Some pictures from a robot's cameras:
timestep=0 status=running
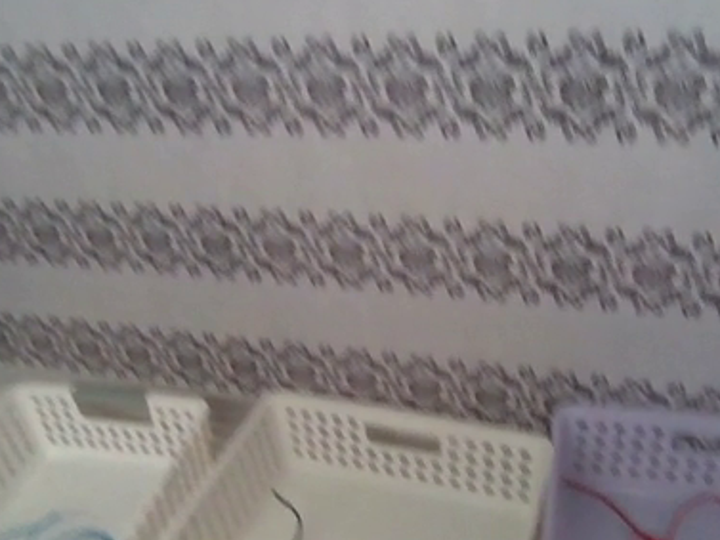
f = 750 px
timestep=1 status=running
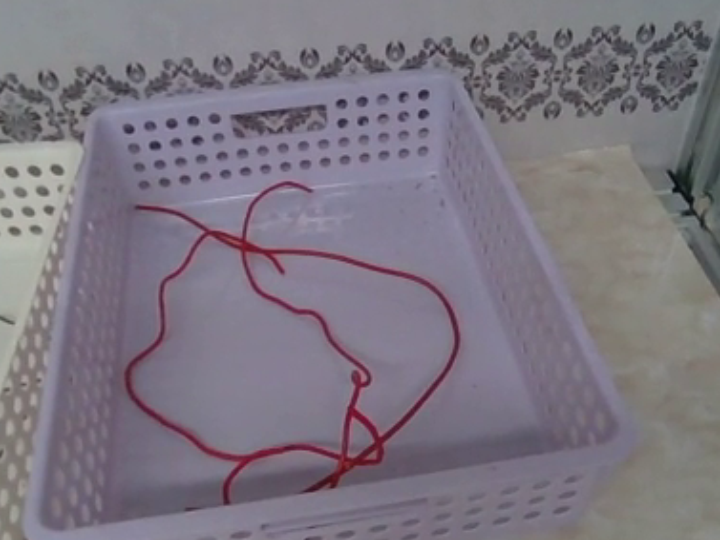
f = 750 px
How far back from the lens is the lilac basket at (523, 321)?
About 16.7in

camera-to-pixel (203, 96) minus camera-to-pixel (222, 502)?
About 5.9in

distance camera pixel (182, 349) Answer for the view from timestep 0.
About 29.0in

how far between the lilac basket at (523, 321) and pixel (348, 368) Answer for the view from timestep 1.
About 4.2in

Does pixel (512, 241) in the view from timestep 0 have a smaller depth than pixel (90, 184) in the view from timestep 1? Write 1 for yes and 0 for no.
0

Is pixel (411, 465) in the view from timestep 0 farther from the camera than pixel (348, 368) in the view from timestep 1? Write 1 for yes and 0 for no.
1

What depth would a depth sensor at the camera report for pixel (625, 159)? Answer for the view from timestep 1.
About 23.7in

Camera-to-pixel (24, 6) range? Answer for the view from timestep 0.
About 23.6in

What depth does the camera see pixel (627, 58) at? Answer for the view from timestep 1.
About 22.0in

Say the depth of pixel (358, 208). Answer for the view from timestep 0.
About 23.5in

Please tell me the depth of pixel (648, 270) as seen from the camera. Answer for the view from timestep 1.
About 19.9in

